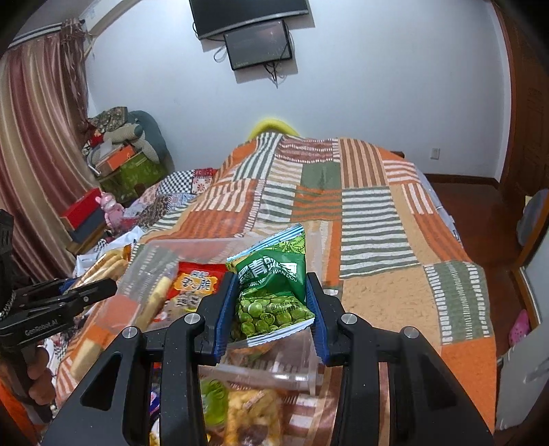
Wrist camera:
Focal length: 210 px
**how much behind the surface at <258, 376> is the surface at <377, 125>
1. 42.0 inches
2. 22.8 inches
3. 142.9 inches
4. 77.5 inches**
1. 42.0 inches

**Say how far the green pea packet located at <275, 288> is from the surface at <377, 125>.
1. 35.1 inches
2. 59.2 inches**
2. 59.2 inches

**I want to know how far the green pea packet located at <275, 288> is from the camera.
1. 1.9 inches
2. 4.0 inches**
2. 4.0 inches

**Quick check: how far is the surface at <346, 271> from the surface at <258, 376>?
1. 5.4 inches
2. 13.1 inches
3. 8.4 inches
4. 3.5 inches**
3. 8.4 inches

